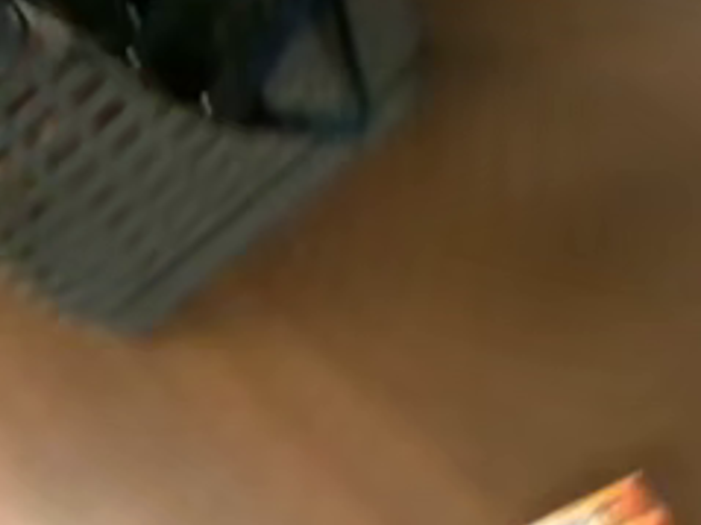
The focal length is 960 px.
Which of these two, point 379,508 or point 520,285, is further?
point 520,285

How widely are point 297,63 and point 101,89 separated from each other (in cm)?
30.5

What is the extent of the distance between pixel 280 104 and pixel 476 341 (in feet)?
0.96

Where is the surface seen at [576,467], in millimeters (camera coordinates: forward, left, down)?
(494, -110, 101)

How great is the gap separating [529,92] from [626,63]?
0.07 m

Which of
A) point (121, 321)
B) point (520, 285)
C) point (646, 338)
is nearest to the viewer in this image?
point (646, 338)

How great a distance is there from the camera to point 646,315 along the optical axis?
533 mm

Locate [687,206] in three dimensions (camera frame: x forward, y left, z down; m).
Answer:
(0.568, -0.191, -0.033)

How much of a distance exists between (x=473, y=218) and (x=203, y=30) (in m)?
0.37

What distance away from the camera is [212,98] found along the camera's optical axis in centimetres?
29.5

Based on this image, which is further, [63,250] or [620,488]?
[63,250]

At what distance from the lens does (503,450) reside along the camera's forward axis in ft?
1.70

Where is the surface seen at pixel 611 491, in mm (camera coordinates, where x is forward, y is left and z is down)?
(419, -108, 95)

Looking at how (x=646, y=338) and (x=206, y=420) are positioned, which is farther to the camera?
(x=206, y=420)

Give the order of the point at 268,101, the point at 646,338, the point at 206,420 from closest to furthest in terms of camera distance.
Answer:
1. the point at 268,101
2. the point at 646,338
3. the point at 206,420

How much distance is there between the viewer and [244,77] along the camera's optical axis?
29.2cm

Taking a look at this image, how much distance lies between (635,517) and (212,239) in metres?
0.38

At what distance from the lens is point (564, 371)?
20.98 inches

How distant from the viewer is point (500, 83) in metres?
0.72

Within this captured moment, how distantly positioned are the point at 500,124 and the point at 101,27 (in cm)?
42.4

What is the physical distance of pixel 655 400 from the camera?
49.9cm

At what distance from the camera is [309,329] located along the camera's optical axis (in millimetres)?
637

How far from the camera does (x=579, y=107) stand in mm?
663
